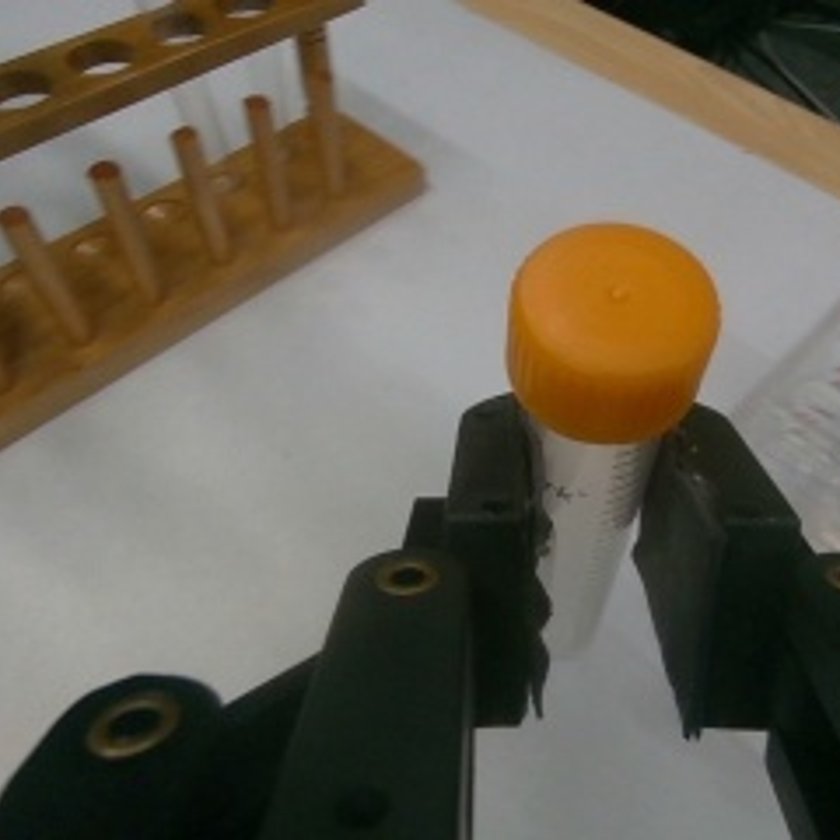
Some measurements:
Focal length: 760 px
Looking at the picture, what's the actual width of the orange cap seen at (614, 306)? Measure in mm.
16mm
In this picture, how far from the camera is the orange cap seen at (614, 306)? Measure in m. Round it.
0.06m
